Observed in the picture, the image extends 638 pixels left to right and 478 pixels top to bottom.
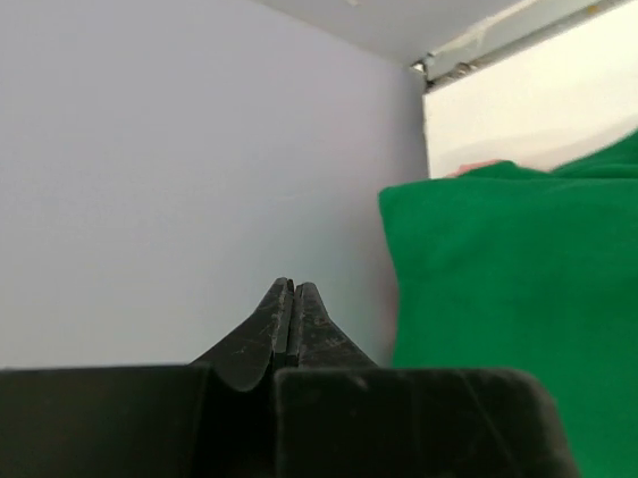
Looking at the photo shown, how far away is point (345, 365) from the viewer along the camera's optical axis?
7.9 centimetres

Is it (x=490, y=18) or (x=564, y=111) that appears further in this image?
(x=490, y=18)

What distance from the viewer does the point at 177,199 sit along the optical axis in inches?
11.25

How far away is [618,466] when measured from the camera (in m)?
0.21

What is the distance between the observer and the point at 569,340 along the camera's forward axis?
9.10 inches

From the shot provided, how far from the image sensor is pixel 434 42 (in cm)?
40.9

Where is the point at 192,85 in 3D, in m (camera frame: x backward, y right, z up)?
(-0.301, -0.086, 0.105)

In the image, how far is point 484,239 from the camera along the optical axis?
0.26 m

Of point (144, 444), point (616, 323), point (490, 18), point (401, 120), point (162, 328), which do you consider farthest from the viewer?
point (401, 120)

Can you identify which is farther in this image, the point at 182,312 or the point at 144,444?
the point at 182,312

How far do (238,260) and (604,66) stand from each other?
0.907 ft

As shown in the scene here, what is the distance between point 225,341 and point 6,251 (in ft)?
0.64

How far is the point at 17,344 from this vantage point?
0.22 m

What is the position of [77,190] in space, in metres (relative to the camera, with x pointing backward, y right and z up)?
(-0.250, -0.137, 0.028)

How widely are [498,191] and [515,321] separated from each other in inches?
2.98

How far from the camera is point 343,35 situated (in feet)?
1.28

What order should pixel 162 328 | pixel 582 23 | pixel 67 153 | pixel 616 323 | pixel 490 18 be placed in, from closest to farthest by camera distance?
pixel 616 323
pixel 67 153
pixel 162 328
pixel 582 23
pixel 490 18

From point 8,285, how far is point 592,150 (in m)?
0.36

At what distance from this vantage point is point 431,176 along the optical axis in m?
0.40

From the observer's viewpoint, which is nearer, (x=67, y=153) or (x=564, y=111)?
(x=67, y=153)

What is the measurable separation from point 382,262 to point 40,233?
0.849ft

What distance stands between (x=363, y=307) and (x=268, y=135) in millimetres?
159

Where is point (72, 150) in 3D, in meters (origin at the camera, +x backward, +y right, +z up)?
(-0.251, -0.141, 0.051)
